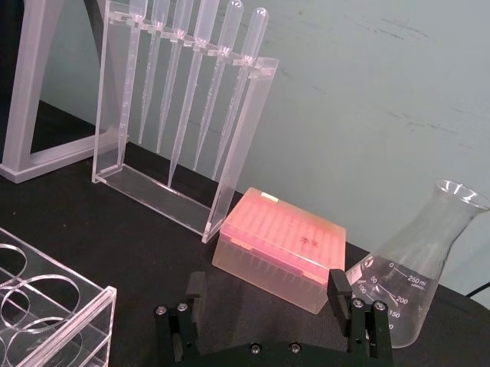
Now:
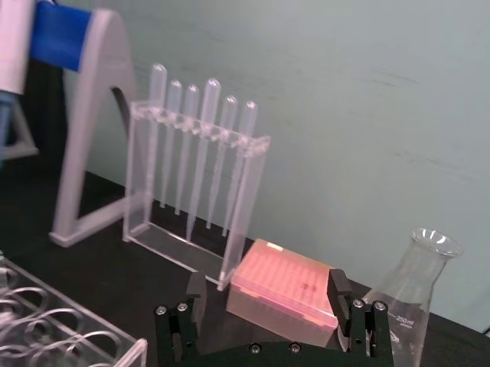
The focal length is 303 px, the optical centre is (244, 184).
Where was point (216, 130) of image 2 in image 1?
[213, 43]
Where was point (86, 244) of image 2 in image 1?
[44, 181]
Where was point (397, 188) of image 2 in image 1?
[391, 153]
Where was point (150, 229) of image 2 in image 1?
[123, 171]
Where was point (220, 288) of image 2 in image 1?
[204, 240]
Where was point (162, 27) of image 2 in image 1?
out of view
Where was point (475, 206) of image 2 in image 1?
[466, 177]
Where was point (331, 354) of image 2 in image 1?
on the gripper
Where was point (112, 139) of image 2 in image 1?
[81, 79]
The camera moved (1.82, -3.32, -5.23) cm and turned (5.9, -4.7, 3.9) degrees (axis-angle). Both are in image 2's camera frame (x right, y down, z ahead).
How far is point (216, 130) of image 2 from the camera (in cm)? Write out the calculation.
In image 1: (213, 43)
Lens distortion: small
Without the rotation = (213, 43) rotated by (-5.9, 4.7, -3.9) degrees = (231, 82)
Shift in y = 82 - 130 = -48 px
Pixels from centre = 82 - 184 = -102 px
Depth = (focal length * move down - pixels from centre * move ahead) / shift = (303 * (-3.32) - (-102) * (-5.23)) / (-48) = (-1005.96 - 533.46) / (-48) = -1539.42 / (-48) = 32.1 cm
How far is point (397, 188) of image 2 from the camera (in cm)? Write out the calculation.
In image 1: (391, 153)
Lens distortion: small
Without the rotation = (391, 153) rotated by (-5.9, 4.7, -3.9) degrees = (420, 172)
Shift in x = 420 - 397 = 23 px
Pixels from centre = 420 - 244 = 176 px
Depth = (focal length * move right - pixels from centre * move ahead) / shift = (303 * 1.82 - 176 * (-5.23)) / 23 = (551.46 - (-920.48)) / 23 = 1471.94 / 23 = 64.0 cm
